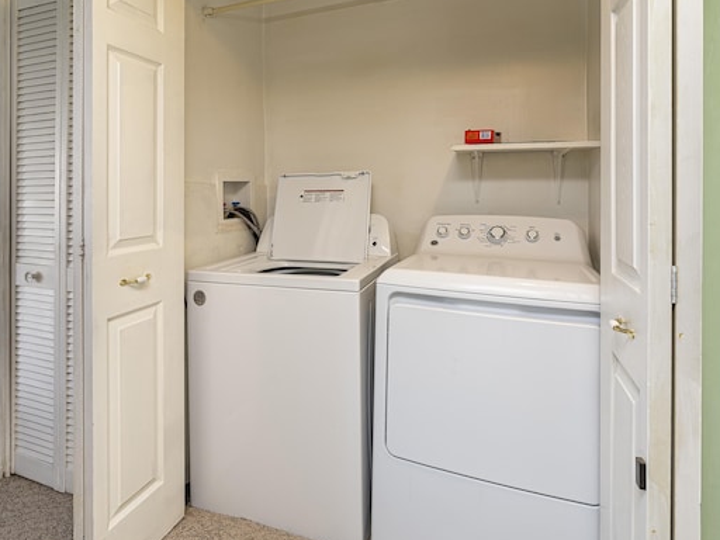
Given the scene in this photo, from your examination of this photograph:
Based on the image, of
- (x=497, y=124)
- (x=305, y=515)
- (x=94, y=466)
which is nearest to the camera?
(x=94, y=466)

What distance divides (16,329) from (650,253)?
2.24 m

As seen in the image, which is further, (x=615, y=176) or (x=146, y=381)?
(x=146, y=381)

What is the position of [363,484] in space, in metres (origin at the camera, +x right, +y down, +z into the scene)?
(0.01, 0.73, 1.67)

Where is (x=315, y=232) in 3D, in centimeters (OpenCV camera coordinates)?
(-21, -17, 225)

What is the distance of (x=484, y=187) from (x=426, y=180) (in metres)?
0.27

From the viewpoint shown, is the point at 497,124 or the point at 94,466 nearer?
the point at 94,466

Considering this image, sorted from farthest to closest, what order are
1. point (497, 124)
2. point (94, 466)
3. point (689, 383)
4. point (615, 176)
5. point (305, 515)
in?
point (497, 124)
point (305, 515)
point (94, 466)
point (615, 176)
point (689, 383)

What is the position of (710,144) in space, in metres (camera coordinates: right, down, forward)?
(0.61, -0.22, 0.89)

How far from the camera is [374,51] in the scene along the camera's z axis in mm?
2397

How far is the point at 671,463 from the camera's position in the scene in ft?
2.84

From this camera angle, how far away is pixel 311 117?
2520 mm

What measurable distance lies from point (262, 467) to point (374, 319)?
0.68 meters

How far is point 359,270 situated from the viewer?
6.01 ft

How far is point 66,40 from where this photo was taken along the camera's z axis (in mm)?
1842

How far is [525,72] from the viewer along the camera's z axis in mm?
2189

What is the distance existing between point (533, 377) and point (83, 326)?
1296 mm

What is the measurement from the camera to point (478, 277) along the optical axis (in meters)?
1.49

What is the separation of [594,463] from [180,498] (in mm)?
1401

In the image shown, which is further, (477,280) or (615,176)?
(477,280)

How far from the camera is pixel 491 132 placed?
2071mm

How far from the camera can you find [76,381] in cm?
137

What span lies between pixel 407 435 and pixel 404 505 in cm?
23
